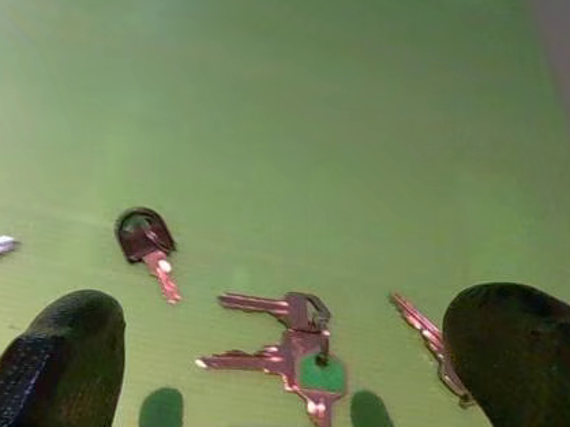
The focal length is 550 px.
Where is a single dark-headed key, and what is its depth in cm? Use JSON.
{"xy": [145, 243], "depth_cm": 22.2}
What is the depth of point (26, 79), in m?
0.252
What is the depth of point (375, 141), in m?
0.295
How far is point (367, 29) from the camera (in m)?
0.348
